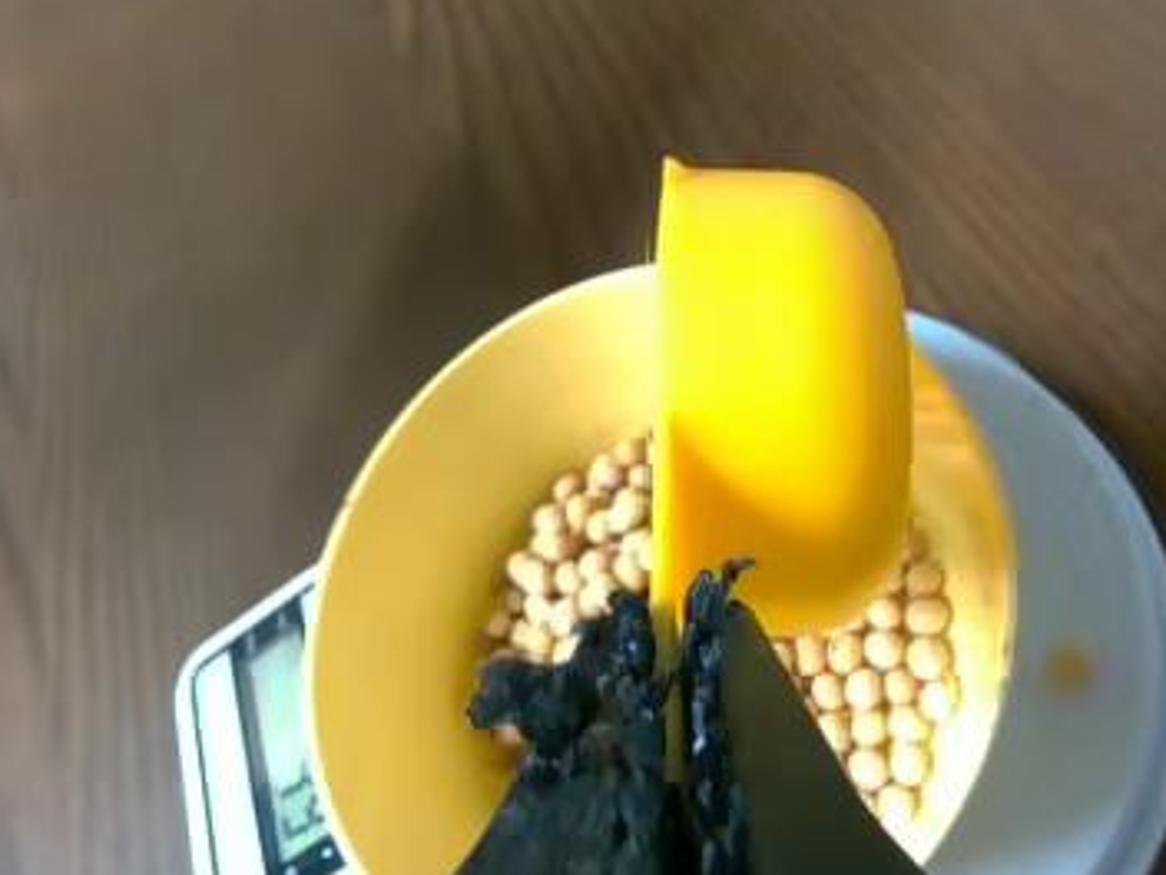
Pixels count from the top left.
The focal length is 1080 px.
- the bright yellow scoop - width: 32 mm
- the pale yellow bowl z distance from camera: 203 mm
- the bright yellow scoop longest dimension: 60 mm
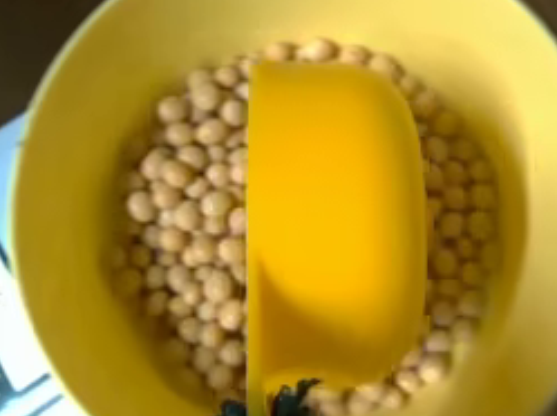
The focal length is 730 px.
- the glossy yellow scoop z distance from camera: 114 mm
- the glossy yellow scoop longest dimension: 55 mm
